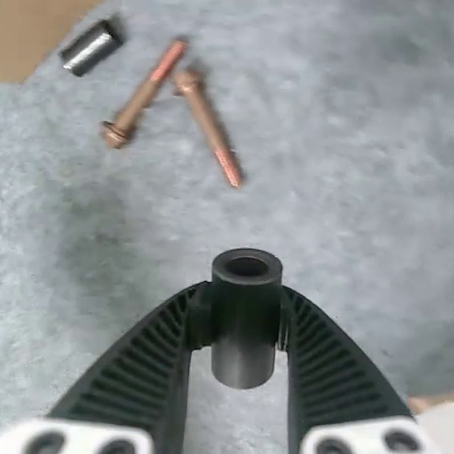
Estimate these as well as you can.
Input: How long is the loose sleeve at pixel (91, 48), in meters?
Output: Estimated 0.039 meters.
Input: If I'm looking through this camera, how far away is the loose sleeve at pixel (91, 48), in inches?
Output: I'd say 10.0 inches.
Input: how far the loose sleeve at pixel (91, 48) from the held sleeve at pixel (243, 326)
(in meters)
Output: About 0.217 meters, straight-line.
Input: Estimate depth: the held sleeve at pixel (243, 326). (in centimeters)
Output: 11.1 centimeters, roughly.
